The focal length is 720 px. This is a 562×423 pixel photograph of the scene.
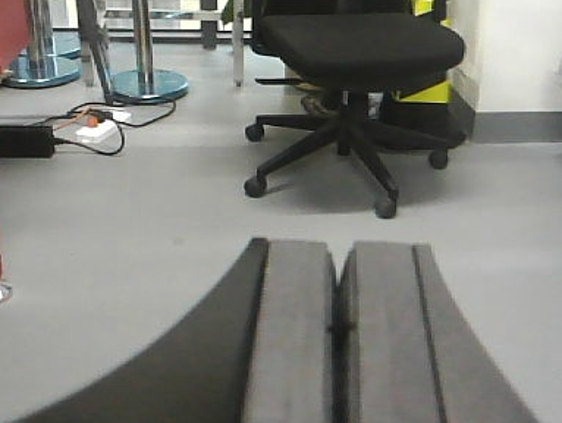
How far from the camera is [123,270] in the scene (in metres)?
1.705

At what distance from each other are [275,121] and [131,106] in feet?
1.978

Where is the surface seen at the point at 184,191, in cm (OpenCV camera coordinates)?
(-27.2, -5.8, 205.2)

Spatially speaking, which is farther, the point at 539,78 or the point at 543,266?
the point at 539,78

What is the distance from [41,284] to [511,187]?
1.301m

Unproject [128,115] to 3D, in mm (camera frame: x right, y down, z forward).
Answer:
(-530, -336, 2526)

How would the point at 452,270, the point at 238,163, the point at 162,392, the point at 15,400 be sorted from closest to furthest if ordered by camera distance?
the point at 162,392 → the point at 15,400 → the point at 452,270 → the point at 238,163

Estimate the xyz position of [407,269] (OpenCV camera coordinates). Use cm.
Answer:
(1.9, 0.9, 10.9)

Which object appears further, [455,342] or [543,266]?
[543,266]

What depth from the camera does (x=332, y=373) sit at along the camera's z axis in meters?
0.087

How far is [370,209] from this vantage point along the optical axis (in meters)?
1.976

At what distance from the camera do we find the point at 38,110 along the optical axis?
2.529 meters

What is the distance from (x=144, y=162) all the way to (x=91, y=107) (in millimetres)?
427

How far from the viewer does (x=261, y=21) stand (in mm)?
1962

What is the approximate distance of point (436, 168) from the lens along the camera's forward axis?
220.3 centimetres

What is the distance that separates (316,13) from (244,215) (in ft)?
2.443

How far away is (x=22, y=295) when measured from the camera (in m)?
1.623

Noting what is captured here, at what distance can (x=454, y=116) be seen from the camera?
2481 millimetres

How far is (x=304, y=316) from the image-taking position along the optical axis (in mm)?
97

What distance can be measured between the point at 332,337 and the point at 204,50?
3.283m

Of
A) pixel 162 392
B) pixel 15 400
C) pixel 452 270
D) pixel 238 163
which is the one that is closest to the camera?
pixel 162 392

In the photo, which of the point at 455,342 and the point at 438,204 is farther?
the point at 438,204
